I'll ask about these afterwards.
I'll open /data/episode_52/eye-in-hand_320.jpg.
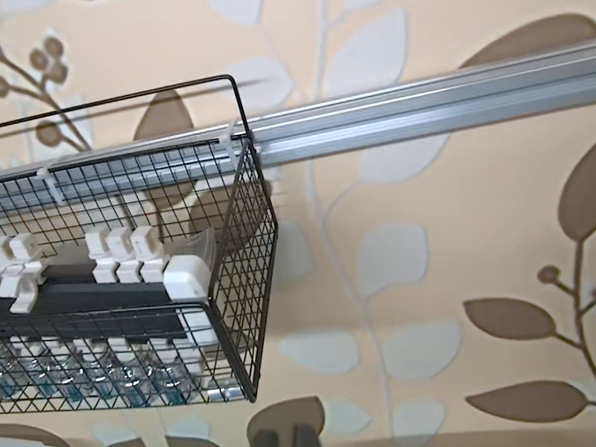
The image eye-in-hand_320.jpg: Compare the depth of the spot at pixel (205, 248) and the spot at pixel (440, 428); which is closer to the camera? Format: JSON {"answer": "spot at pixel (205, 248)"}
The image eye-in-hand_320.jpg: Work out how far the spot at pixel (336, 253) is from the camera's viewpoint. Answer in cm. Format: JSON {"answer_cm": 43.6}
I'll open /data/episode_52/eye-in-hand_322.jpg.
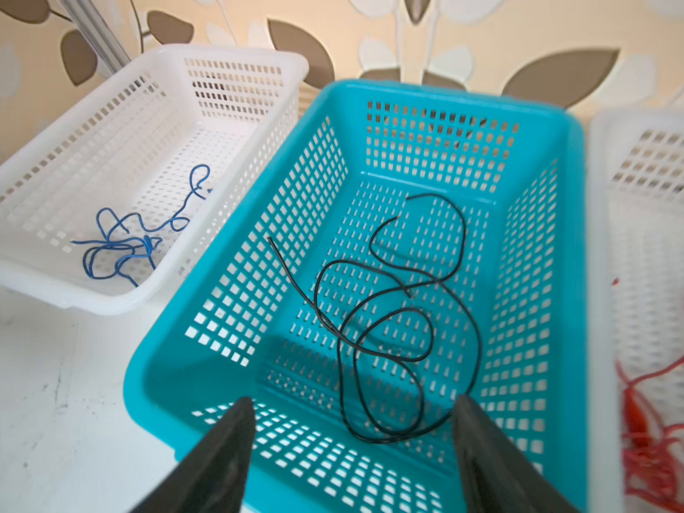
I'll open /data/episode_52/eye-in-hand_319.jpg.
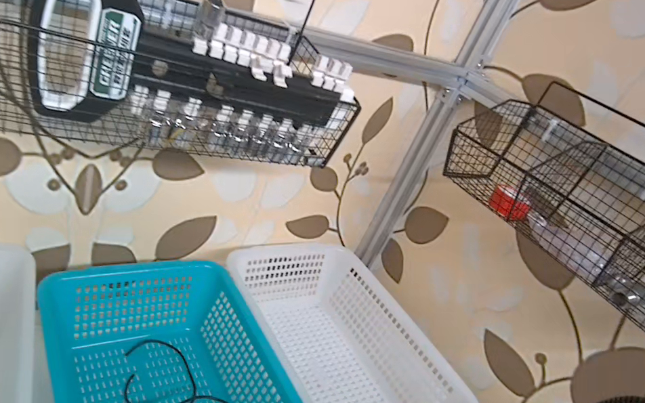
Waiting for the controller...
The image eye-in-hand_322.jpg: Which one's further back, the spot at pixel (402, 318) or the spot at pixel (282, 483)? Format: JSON {"answer": "spot at pixel (402, 318)"}
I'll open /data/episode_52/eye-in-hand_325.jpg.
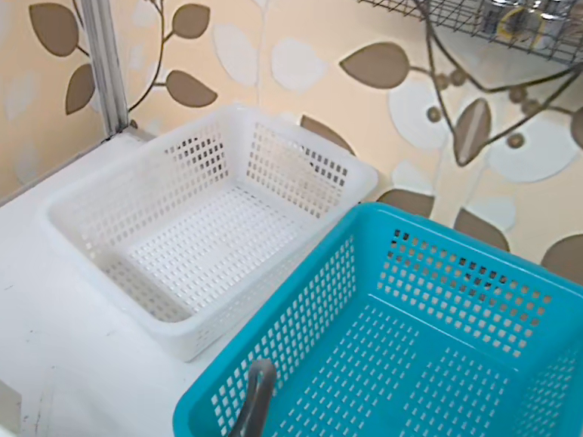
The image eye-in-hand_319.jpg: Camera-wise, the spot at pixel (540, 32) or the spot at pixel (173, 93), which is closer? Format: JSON {"answer": "spot at pixel (173, 93)"}
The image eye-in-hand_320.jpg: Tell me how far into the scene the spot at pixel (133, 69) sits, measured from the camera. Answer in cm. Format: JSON {"answer_cm": 37.5}
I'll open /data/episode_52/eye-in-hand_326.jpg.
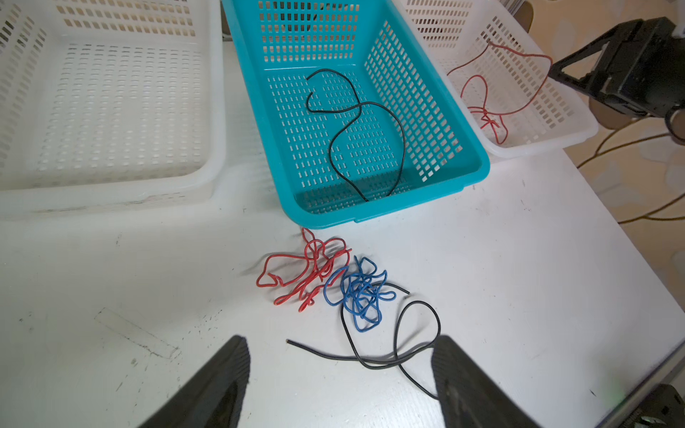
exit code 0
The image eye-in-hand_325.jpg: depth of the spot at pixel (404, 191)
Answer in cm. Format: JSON {"answer_cm": 66.3}
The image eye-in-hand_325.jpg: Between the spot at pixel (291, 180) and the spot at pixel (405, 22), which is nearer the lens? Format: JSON {"answer": "spot at pixel (405, 22)"}
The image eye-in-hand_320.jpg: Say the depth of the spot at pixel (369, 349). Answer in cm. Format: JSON {"answer_cm": 48.4}
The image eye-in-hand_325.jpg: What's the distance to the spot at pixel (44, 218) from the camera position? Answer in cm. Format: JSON {"answer_cm": 59.7}
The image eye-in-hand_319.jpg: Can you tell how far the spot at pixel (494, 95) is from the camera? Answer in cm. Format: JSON {"answer_cm": 80.7}
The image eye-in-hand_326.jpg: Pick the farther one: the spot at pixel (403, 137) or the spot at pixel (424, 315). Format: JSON {"answer": "spot at pixel (403, 137)"}
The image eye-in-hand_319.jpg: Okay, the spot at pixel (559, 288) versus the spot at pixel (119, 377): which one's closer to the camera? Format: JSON {"answer": "spot at pixel (119, 377)"}
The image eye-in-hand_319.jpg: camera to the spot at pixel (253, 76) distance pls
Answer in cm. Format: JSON {"answer_cm": 42.6}
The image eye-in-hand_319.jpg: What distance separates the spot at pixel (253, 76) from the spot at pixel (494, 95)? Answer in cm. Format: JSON {"answer_cm": 50.7}
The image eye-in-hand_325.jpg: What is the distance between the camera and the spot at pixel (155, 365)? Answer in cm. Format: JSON {"answer_cm": 54.4}
